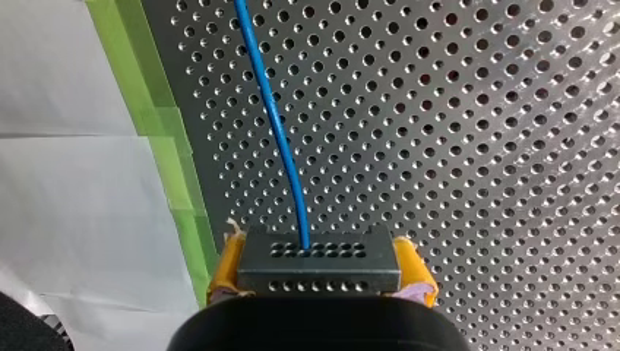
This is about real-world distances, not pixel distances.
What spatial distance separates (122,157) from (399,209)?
0.276 meters

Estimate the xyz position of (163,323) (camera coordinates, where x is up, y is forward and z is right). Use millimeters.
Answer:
(-173, 562, -189)

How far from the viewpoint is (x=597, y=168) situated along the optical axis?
0.338 metres

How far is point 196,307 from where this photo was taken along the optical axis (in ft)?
1.723

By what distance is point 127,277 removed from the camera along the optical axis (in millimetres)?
539

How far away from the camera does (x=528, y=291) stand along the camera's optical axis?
40.6 centimetres

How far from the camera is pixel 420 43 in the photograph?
0.321 metres

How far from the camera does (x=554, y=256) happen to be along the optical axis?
382 millimetres

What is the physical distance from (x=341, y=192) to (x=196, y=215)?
0.512 feet

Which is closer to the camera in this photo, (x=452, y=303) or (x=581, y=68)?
(x=581, y=68)

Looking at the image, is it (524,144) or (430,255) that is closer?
(524,144)

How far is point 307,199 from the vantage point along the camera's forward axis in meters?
0.411

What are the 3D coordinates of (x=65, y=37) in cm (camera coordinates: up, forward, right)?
(13.1, 38.5, -21.5)

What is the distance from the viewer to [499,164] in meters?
0.353

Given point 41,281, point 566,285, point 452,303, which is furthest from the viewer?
point 41,281

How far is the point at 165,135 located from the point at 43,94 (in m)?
0.128

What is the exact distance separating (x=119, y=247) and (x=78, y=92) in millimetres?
189

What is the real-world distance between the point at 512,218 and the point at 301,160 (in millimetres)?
186

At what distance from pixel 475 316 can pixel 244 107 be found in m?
0.298

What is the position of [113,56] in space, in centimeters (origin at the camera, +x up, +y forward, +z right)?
(11.4, 38.3, -17.2)

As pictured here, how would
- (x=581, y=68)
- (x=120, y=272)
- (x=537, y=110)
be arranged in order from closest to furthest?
1. (x=581, y=68)
2. (x=537, y=110)
3. (x=120, y=272)

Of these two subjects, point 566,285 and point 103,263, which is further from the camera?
point 103,263

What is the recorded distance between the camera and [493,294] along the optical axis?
1.380 ft
